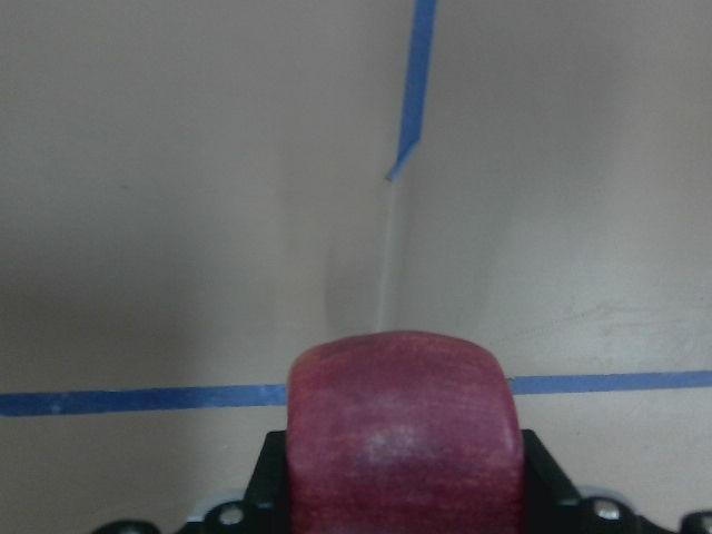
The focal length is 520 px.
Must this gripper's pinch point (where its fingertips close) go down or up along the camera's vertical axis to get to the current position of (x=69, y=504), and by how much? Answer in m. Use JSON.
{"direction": "down", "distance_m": 0.043}

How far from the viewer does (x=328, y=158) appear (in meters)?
0.219

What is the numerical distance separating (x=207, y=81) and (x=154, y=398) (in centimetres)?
13.3

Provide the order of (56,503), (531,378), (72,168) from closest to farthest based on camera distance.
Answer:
1. (72,168)
2. (56,503)
3. (531,378)

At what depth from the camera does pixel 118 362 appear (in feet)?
0.699

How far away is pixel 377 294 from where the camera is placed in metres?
0.236

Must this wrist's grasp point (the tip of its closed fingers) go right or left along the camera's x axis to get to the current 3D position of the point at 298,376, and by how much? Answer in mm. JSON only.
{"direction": "left", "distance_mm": 31}

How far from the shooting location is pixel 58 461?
0.214 m

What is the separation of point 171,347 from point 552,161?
0.193 meters

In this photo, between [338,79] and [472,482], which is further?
[338,79]

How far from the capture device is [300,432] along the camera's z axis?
14.1cm

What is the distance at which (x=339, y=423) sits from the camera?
5.47 inches

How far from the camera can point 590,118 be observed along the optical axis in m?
0.247

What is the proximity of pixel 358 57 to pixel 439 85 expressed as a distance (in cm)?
3.8

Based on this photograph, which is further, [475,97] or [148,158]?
[475,97]

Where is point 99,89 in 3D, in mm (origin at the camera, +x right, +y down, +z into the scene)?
(-97, -67, 193)

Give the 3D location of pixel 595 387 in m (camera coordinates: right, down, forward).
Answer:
(0.127, 0.064, 0.277)

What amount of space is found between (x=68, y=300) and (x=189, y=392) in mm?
61

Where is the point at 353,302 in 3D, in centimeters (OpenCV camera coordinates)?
(-0.3, 1.5, 23.4)

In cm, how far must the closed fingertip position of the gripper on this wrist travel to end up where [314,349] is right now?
4.2

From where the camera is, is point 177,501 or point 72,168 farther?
point 177,501

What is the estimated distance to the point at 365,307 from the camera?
23.6cm

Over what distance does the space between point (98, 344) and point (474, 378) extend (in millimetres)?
152

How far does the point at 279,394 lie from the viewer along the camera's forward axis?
23.3cm

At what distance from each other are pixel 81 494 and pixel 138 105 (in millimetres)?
164

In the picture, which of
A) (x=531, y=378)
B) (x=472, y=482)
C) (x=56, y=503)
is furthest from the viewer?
(x=531, y=378)

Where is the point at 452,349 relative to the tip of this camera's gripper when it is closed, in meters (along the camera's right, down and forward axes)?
(0.017, -0.032, 0.001)
